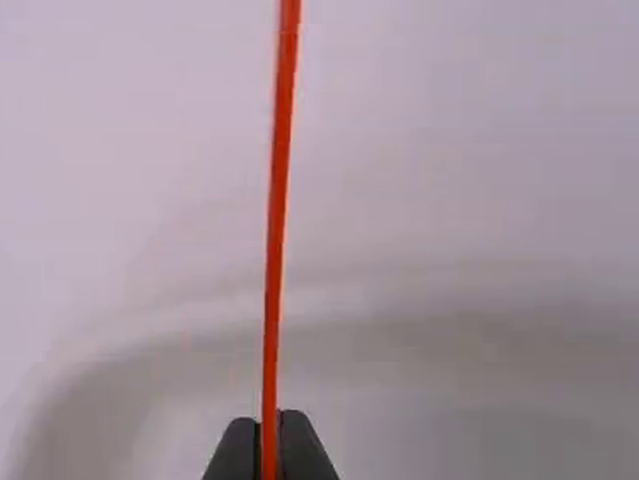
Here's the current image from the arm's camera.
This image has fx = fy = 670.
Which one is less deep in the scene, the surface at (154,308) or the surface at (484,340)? surface at (484,340)
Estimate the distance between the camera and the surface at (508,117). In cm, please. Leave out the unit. 20.2
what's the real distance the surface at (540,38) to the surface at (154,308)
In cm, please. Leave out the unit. 14.6
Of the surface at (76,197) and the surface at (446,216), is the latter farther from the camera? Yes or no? no
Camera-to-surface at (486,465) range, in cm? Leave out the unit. 18.0
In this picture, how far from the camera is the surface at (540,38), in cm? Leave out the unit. 20.5
